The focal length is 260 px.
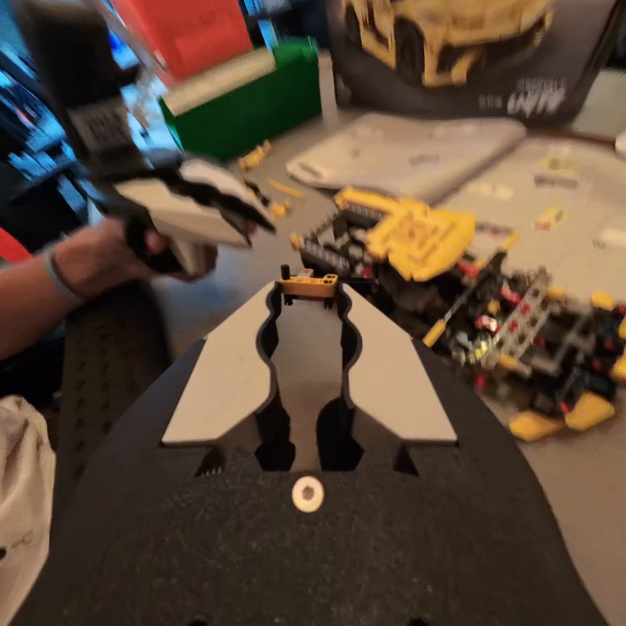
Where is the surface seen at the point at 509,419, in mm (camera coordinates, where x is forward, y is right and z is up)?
(163, 122, -66)

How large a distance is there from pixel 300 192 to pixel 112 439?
1.239 feet

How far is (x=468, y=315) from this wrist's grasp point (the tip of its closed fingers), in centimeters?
11.6

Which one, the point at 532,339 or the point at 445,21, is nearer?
the point at 532,339

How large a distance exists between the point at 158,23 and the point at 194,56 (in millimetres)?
98

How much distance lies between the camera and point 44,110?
3529 mm

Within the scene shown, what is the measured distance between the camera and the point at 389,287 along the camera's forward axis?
20.7 cm

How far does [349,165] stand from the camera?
38.0 centimetres

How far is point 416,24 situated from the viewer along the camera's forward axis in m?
0.357

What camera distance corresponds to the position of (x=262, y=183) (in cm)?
42.5

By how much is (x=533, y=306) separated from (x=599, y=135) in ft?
0.951

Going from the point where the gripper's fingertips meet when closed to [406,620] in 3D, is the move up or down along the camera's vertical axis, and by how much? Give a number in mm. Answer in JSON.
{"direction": "down", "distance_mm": 58}

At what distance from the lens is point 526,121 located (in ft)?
1.112

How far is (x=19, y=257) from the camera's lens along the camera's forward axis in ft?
5.642

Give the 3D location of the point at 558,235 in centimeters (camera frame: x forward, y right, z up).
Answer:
(22.8, 21.2, 6.7)

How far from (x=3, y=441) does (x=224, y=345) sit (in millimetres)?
281

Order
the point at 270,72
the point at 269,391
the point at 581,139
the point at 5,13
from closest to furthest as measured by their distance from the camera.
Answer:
the point at 269,391 < the point at 581,139 < the point at 270,72 < the point at 5,13

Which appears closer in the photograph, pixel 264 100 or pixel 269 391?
pixel 269 391

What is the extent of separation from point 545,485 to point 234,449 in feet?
0.582

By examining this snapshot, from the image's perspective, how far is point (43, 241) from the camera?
2.879ft

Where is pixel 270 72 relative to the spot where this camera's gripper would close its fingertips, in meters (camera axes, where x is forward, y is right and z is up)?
(0.288, -0.070, 0.388)

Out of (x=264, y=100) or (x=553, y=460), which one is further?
(x=264, y=100)

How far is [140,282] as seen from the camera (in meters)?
0.328

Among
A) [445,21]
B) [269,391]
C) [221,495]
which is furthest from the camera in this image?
[445,21]

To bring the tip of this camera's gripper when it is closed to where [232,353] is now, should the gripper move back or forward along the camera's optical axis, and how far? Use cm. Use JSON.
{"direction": "back", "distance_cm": 6.4}

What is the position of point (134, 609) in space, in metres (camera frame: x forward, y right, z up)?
(0.038, -0.026, -0.042)

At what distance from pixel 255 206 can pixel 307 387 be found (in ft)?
0.451
